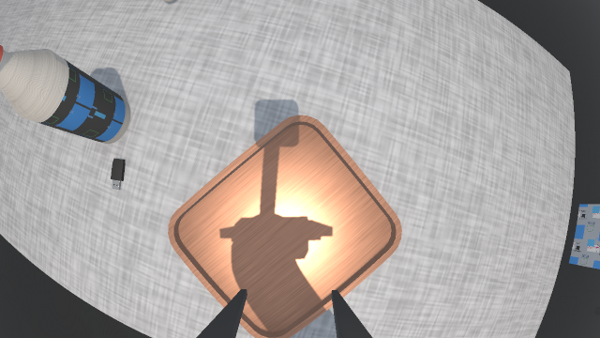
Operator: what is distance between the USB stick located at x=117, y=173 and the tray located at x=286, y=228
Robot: about 23.0 centimetres
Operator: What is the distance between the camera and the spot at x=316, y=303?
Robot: about 29.8 centimetres
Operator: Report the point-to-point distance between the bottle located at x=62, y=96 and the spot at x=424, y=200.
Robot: about 42.5 centimetres
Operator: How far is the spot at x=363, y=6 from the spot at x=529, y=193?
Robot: about 41.2 centimetres
